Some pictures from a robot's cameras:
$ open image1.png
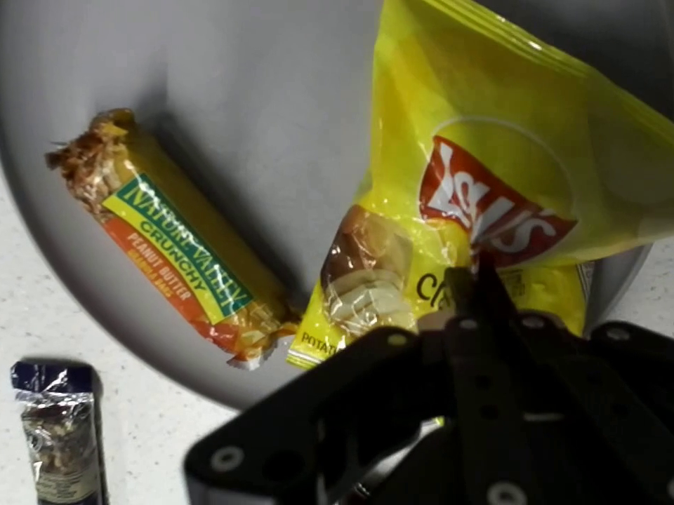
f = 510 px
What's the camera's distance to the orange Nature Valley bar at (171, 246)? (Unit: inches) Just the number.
8.1
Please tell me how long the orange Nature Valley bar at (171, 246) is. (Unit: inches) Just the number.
4.6
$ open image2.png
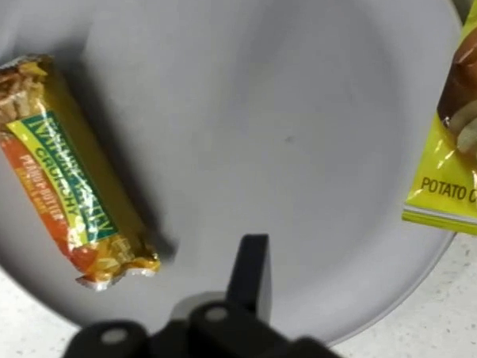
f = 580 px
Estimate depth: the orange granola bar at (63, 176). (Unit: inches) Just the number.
10.7
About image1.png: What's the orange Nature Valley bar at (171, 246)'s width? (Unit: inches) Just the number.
1.6
